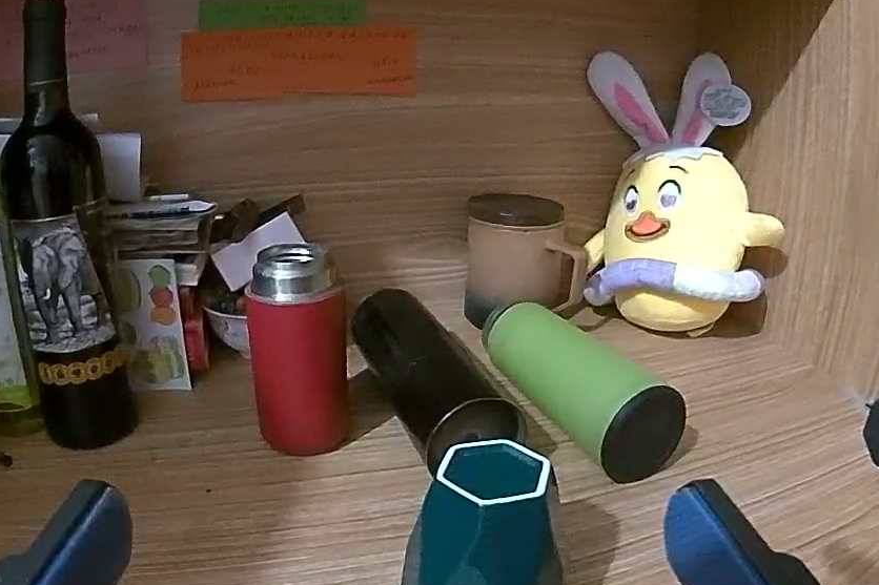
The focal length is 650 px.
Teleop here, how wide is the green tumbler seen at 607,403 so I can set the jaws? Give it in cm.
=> Somewhere near 6.0 cm.
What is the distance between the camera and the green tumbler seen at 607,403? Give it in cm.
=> That's 36.1 cm.
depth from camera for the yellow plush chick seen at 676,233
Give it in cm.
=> It's about 53.2 cm away.
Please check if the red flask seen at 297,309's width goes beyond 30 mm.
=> yes
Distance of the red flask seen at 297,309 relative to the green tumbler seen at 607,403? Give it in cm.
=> My estimate is 18.8 cm.
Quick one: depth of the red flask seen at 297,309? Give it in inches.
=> Its depth is about 14.5 in.
